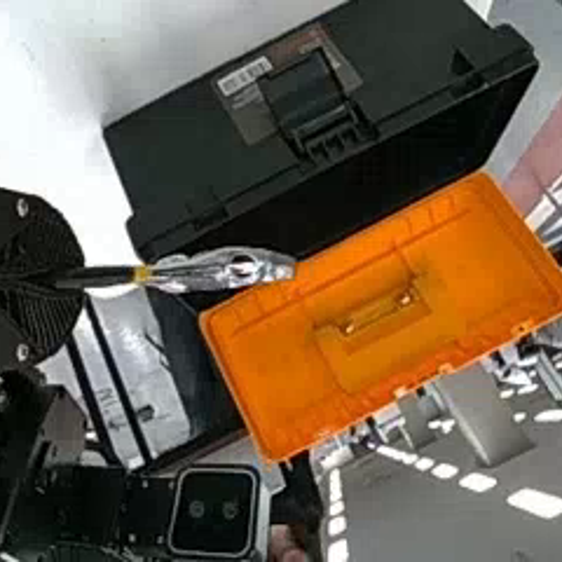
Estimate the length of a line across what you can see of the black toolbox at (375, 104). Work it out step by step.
Physical span ≈ 33.9 cm
Opposite edges: (130, 230), (515, 33)
Apparent span = √((515 − 130)² + (230 − 33)²) = 432 px
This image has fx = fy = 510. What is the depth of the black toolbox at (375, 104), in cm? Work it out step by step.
Distance = focal length × physical span / apparent span = 510 × 33.9 / 432 = 40.0 cm
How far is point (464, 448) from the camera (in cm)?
605.0
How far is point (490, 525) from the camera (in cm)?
475.6
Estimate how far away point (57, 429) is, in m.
0.26
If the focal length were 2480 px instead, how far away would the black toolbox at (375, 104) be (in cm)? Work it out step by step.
Distance = focal length × physical span / apparent span = 2480 × 33.9 / 432 = 194.6 cm
